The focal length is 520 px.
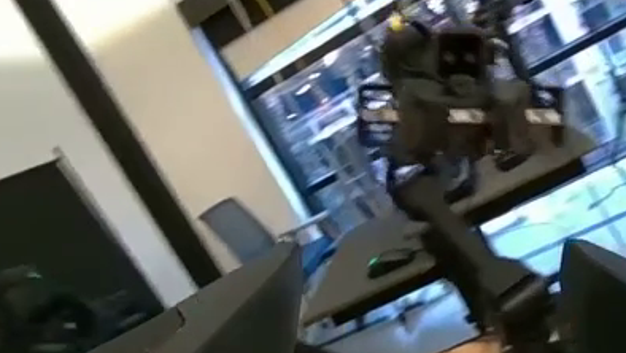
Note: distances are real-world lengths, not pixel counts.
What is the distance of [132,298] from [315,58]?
198.7 centimetres

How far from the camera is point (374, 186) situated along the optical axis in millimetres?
3331

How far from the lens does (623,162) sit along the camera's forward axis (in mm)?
3151

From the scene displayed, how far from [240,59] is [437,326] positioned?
7.682ft

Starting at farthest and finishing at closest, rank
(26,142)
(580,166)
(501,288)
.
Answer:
(26,142) > (580,166) > (501,288)

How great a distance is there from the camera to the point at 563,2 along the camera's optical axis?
3.105 meters

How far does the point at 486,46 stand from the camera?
0.448 meters

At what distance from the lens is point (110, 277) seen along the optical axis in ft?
8.719

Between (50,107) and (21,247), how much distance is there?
42.73 inches

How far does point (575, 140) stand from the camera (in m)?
1.070

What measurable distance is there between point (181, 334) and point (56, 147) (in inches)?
129.02

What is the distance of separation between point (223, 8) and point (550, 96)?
11.898 ft

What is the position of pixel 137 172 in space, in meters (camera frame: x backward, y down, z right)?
(-0.727, -0.006, -0.229)

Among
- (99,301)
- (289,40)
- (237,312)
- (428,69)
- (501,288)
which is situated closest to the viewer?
(237,312)

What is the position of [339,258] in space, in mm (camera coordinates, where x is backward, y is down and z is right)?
(-1550, 244, 84)

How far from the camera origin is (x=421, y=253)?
1.189 metres

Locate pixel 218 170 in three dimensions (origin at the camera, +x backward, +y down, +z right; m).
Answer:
(-3.798, -0.041, -0.650)

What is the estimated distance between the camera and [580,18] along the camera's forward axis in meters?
3.099

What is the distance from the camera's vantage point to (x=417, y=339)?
110.34 inches

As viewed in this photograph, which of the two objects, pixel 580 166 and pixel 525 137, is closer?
pixel 525 137

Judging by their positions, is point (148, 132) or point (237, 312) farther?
point (148, 132)

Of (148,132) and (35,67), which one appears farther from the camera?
(148,132)

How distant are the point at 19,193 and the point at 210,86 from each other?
1580 millimetres
